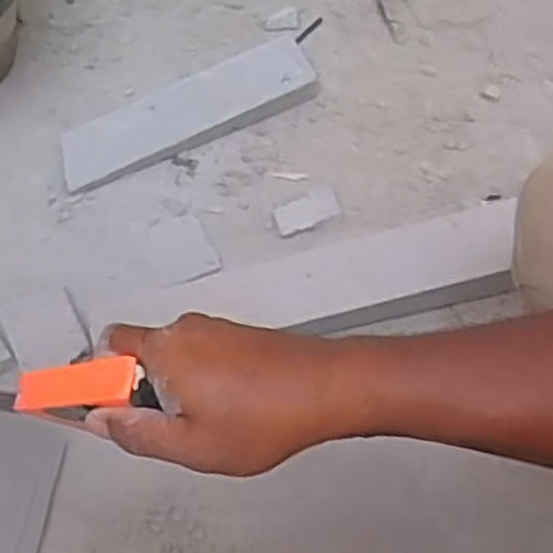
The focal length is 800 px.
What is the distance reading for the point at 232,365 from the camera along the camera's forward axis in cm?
40.2

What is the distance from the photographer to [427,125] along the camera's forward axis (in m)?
0.972

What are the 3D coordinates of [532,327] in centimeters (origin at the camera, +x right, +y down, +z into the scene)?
(11.8, 2.3, 39.4)

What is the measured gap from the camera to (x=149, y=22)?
100.0 cm

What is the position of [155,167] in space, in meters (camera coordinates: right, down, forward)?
(-0.142, -0.129, 0.926)

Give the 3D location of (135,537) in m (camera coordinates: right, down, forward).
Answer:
(-0.134, 0.244, 0.772)

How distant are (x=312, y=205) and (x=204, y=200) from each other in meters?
0.124

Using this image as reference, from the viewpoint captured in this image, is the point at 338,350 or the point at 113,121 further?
the point at 113,121

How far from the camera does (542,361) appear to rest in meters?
0.382

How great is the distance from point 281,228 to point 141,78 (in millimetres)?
266

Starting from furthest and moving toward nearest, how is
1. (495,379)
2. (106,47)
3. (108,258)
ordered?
1. (106,47)
2. (108,258)
3. (495,379)

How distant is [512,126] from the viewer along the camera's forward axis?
0.978 metres

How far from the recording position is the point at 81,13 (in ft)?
3.302

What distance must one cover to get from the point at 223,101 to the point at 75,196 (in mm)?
206

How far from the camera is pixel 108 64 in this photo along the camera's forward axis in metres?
0.986

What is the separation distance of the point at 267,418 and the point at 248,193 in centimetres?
55.3

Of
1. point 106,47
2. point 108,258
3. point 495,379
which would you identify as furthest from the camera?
point 106,47

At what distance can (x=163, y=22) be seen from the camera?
3.267 feet

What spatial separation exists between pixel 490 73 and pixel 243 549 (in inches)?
24.79

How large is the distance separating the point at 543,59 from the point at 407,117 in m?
0.197

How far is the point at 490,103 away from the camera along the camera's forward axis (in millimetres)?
988

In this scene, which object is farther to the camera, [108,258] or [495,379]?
[108,258]
